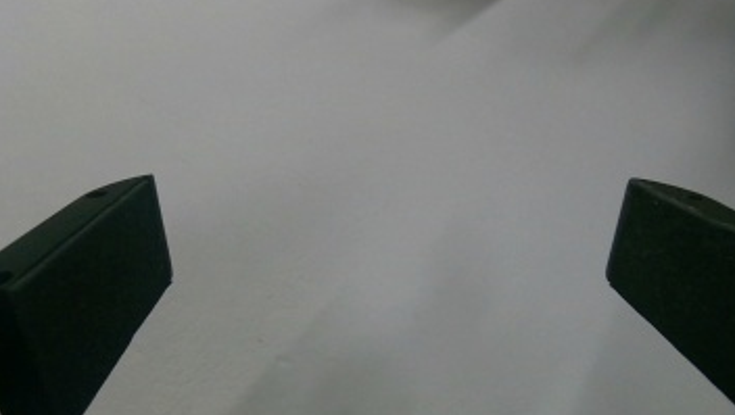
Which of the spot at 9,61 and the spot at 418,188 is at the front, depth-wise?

The spot at 418,188.

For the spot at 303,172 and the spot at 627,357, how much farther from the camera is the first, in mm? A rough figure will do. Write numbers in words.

Forty-four millimetres.

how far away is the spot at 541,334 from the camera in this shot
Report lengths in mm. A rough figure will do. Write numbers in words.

One hundred forty-seven millimetres.

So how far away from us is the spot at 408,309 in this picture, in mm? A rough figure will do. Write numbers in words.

One hundred fifty millimetres.

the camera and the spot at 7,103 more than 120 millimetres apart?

Yep.

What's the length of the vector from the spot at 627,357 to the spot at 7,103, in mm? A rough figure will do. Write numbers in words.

Two hundred seventy-seven millimetres.

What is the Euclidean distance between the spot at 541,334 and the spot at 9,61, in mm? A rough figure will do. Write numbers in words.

Two hundred eighty-one millimetres.

